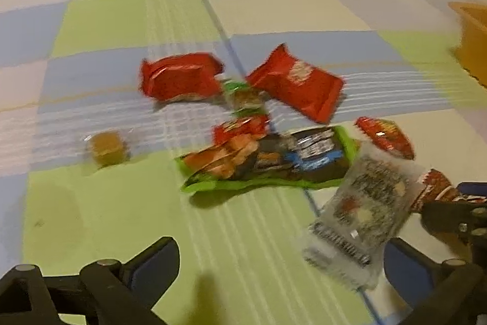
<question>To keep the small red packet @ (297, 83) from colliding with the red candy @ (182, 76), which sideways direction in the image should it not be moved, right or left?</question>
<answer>Left</answer>
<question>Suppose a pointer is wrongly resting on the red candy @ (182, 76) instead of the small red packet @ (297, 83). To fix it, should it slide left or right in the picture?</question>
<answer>Right</answer>
